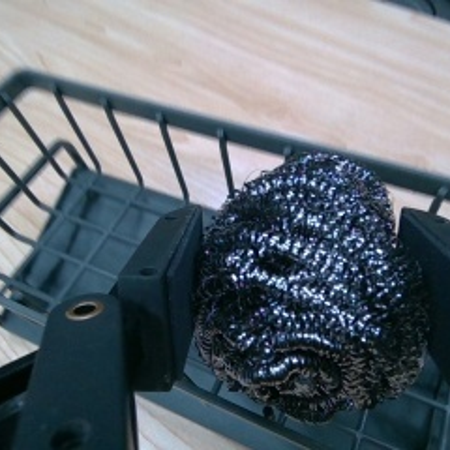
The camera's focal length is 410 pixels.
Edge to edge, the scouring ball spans 1.9 inches.
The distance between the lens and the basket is 11.0 inches.
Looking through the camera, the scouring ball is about 3.0 inches away.
